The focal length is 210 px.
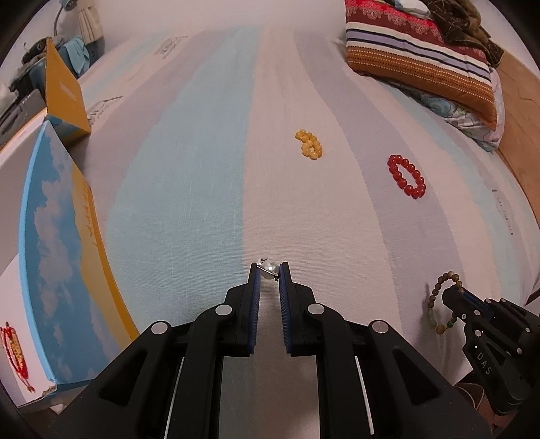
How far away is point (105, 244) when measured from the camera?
0.545 feet

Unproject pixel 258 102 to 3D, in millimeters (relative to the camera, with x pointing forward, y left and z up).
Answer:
(327, 19, 214)

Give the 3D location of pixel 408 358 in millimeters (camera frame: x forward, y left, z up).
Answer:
(46, -46, -45)

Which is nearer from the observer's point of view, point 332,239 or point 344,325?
point 344,325

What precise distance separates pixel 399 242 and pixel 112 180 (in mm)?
356

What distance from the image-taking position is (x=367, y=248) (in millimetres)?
195

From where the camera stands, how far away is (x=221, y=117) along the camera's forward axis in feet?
0.947

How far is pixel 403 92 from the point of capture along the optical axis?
0.550 meters

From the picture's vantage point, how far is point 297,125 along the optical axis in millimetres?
292

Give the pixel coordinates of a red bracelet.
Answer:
[12, 351]

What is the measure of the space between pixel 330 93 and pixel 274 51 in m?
0.356

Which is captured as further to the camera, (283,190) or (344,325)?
(283,190)

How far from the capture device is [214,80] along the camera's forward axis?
38.0cm

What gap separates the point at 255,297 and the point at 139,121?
35.6 centimetres

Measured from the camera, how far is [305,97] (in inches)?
14.29

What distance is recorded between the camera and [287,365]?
13.6 centimetres

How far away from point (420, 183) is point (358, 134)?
13.1 centimetres

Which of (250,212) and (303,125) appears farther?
(303,125)
